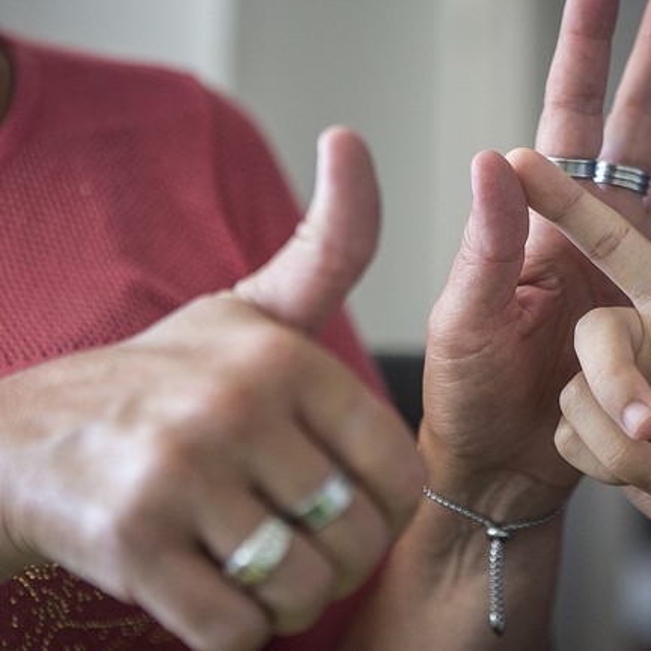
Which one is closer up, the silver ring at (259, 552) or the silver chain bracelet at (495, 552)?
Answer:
the silver ring
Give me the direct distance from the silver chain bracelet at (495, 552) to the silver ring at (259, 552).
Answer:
around 21.0 cm
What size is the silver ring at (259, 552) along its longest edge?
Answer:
around 2.0 cm
